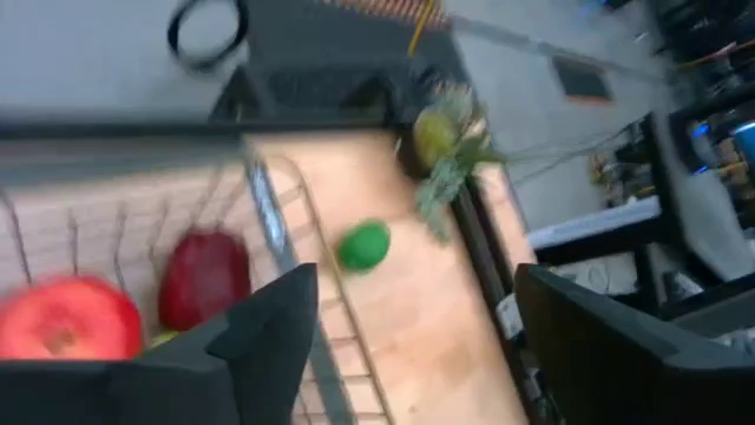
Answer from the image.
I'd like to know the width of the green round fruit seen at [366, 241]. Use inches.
2.4in
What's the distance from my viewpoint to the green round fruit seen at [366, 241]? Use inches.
15.6in
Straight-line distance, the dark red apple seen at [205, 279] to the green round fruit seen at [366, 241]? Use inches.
6.6in
